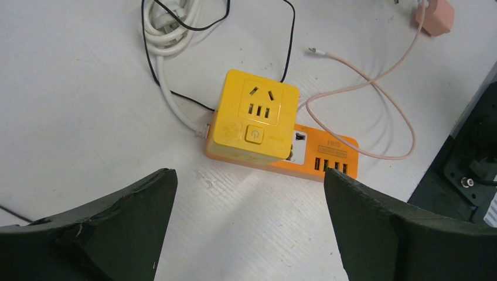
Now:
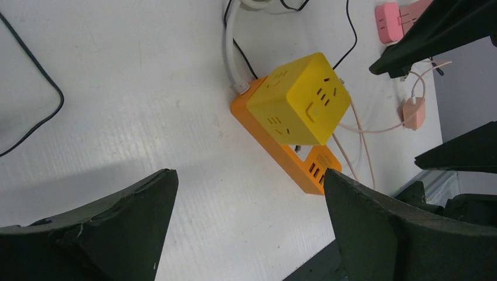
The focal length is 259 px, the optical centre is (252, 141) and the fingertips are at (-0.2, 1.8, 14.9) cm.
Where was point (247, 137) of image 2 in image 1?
[237, 169]
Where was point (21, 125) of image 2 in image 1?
out of view
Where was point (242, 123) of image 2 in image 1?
[223, 161]
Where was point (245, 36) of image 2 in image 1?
[185, 79]
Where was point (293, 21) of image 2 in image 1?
[226, 29]
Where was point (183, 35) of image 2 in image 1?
[127, 122]
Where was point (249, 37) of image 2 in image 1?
[189, 78]
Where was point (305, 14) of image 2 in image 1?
[234, 14]
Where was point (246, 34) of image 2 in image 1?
[184, 77]
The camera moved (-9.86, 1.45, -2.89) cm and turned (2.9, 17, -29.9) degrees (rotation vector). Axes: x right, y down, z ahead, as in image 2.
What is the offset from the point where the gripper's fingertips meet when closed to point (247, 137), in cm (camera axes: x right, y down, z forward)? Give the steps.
In image 1: (237, 169)
Lens distortion: small
Corrected for the turn = (237, 169) rotated by (-2.9, -17, 29.9) degrees = (143, 151)
Parallax in x = 143 - 247 = -104 px
Pixels from centre = 143 - 252 = -109 px
Depth = (focal length * move right - pixels from centre * move ahead) / parallax = (259 * (-9.86) - (-109) * (-2.89)) / (-104) = (-2553.74 - 315.01) / (-104) = -2868.75 / (-104) = 27.6 cm
Right of the camera = (x - centre x) * depth / focal length = (247 - 252) * 27.6 / 259 = -0.5 cm
Down from the camera = (y - centre y) * depth / focal length = (137 - 141) * 27.6 / 259 = -0.4 cm
Offset = (right, down, depth) - fingertips = (-0.5, -0.4, 27.6) - (-0.2, 1.8, 14.9) = (-0.3, -2.2, 12.7) cm
Would closing now pinch that exact spot? no
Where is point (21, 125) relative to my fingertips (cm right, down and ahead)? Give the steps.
In image 1: out of view, so can't triangulate
Depth ~ 17.0 cm
Right of the camera = (x - centre x) * depth / focal length = (21 - 252) * 17.0 / 259 = -15.2 cm
Down from the camera = (y - centre y) * depth / focal length = (125 - 141) * 17.0 / 259 = -1.1 cm
Offset = (right, down, depth) - fingertips = (-15.2, -1.1, 17.0) - (-0.2, 1.8, 14.9) = (-15.0, -2.9, 2.1) cm
Would closing now pinch that exact spot? no
